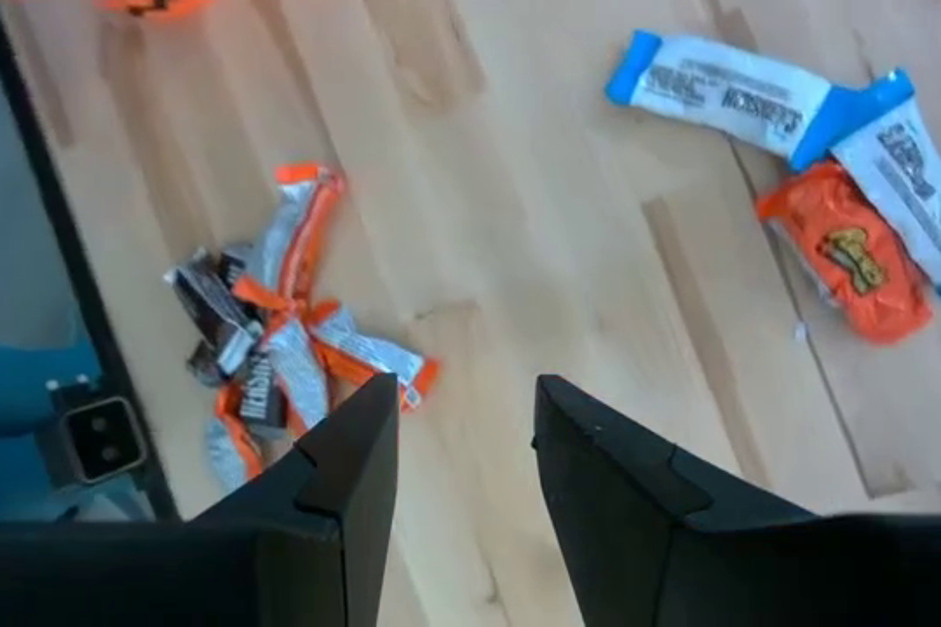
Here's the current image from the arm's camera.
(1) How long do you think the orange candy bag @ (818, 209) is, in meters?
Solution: 0.077 m
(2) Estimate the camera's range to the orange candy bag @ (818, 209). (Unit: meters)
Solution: 0.225 m
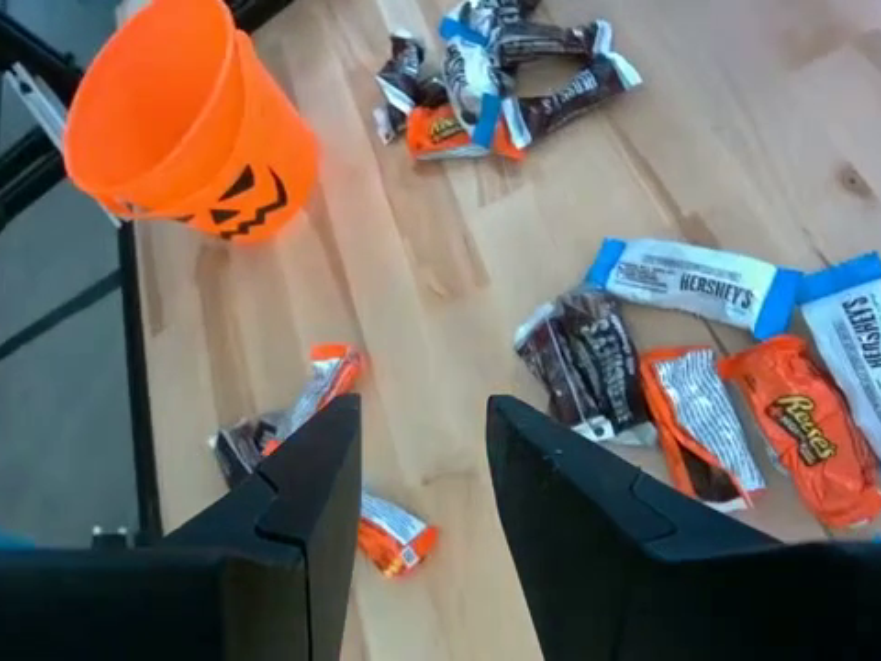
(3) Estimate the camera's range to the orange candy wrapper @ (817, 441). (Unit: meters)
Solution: 0.239 m
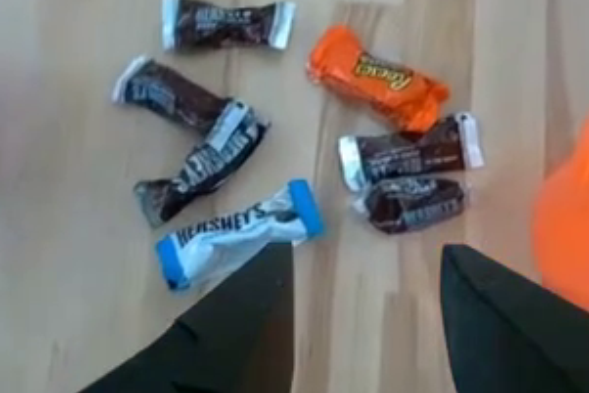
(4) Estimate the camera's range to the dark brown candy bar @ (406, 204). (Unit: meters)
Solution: 0.340 m
